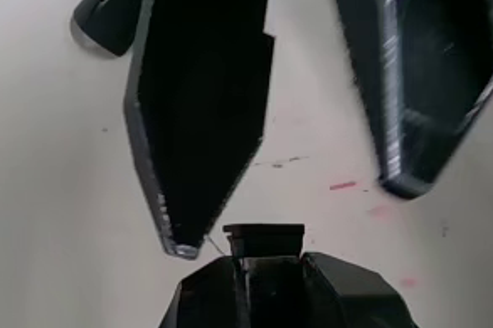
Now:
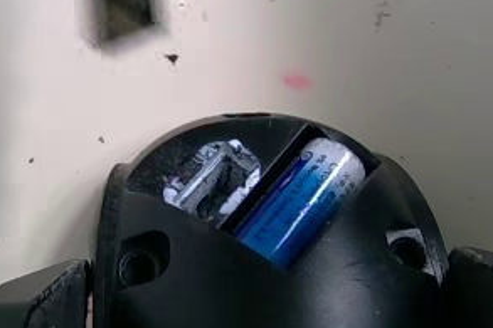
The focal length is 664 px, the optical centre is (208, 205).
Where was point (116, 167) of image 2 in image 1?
out of view
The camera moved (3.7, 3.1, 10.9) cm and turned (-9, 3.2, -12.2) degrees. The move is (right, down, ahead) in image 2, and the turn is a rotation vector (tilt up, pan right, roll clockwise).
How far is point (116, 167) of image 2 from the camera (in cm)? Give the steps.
Match in image 1: out of view, so can't triangulate
Estimated depth ≈ 11.0 cm
